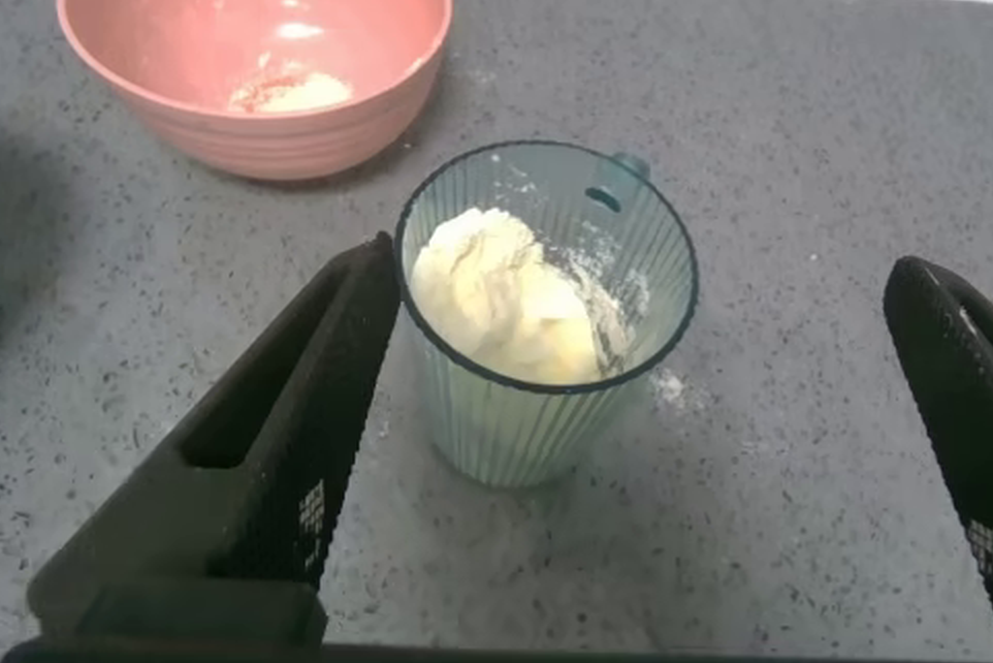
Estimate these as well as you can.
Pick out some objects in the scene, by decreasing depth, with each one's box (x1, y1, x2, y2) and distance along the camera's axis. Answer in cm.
white powder: [227, 70, 353, 114]; 33.3 cm
white powder: [650, 368, 685, 409]; 29.3 cm
clear plastic cup: [396, 140, 698, 487]; 22.4 cm

